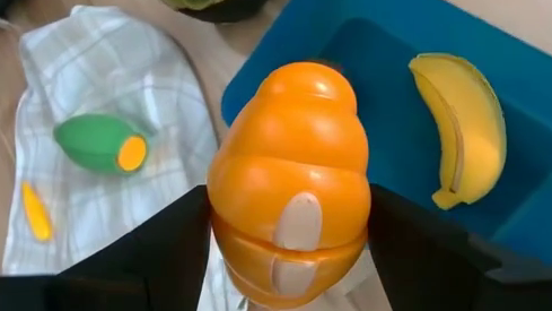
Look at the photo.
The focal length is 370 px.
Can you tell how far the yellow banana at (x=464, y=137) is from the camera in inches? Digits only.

8.1

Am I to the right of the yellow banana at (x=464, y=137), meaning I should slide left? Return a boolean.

false

